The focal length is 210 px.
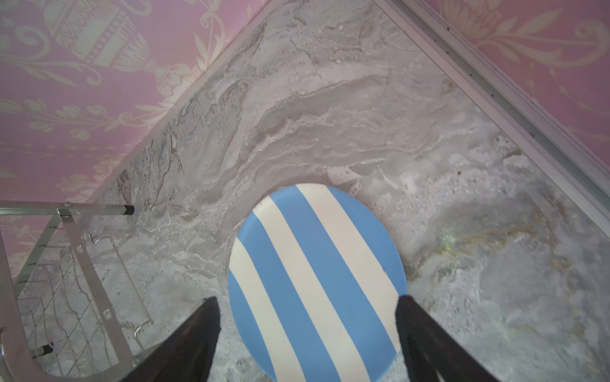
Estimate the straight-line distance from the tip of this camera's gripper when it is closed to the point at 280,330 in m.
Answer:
0.186

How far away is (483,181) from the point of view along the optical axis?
0.194 metres

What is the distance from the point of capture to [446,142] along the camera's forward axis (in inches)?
8.20

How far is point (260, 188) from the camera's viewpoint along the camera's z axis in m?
0.281

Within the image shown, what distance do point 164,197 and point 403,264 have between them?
0.354 metres

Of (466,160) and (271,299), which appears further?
(271,299)

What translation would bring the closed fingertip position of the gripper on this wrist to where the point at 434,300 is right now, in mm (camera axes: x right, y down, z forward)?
(118, 46, 102)

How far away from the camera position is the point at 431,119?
215 millimetres

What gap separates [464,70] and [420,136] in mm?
73

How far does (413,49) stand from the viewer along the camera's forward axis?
9.07 inches

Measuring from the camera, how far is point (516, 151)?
0.188m

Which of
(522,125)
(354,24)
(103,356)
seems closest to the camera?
(522,125)

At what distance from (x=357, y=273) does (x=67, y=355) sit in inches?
21.84

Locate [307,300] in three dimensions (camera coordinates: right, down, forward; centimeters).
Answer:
(0.2, 11.7, 23.9)

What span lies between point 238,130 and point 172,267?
0.706ft

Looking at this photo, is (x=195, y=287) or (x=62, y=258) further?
(x=62, y=258)

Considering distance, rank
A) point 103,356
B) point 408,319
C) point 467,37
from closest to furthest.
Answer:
point 408,319
point 467,37
point 103,356

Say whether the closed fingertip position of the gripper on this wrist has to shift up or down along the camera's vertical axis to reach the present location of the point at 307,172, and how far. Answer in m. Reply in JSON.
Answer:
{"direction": "up", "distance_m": 0.068}

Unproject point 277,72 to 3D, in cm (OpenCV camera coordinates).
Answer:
(-3.8, -14.6, 29.3)

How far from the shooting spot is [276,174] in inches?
10.81

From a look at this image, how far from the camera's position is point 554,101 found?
189 millimetres

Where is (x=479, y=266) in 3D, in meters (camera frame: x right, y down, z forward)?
(0.153, 0.065, 0.187)

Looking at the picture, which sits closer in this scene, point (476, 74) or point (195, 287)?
point (476, 74)

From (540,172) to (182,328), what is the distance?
0.890 feet

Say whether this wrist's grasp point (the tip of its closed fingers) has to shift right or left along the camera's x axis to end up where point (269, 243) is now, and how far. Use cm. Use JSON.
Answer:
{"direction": "left", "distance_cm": 4.5}

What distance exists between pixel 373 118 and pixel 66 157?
1.623 feet

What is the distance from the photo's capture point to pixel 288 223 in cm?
25.8
